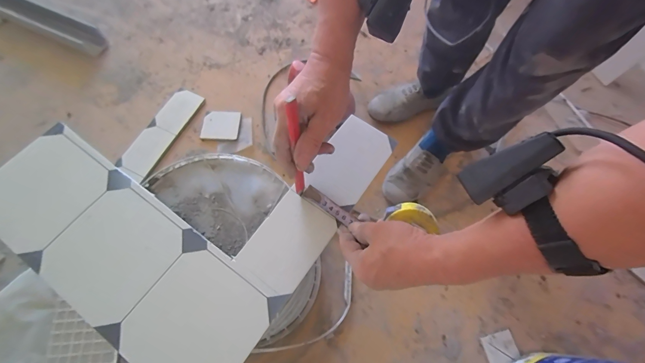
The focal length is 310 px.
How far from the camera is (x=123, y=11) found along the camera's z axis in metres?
1.041

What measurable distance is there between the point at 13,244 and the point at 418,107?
0.869m

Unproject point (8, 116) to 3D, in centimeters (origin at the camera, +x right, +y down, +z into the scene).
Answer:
(-90.4, -18.7, 88.9)

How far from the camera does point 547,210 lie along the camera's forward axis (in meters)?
0.218

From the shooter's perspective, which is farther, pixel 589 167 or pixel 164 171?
pixel 164 171

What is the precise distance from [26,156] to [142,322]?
292 mm

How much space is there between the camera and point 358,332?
68.9 cm

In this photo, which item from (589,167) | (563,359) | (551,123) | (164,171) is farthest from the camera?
(551,123)

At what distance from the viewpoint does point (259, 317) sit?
13.65 inches

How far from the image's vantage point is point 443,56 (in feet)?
2.226

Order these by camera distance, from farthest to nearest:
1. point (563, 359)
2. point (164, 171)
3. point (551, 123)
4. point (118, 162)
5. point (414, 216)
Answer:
point (551, 123) → point (118, 162) → point (563, 359) → point (164, 171) → point (414, 216)

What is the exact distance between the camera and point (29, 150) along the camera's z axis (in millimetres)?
423

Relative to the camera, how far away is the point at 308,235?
38.3 centimetres

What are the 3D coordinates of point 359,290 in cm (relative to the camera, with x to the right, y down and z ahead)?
(8.4, 24.6, 70.0)

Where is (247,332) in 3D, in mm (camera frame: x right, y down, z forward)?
(-83, 167, 341)

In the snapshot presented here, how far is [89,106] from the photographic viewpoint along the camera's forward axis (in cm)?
89.8

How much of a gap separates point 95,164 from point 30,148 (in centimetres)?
7.9

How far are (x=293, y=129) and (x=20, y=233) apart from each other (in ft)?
1.403

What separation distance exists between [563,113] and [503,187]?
95.7 centimetres

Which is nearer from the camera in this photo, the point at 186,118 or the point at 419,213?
the point at 419,213

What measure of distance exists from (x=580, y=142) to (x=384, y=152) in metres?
0.811

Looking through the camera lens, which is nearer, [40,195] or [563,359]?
[40,195]

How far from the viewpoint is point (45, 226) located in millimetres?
456
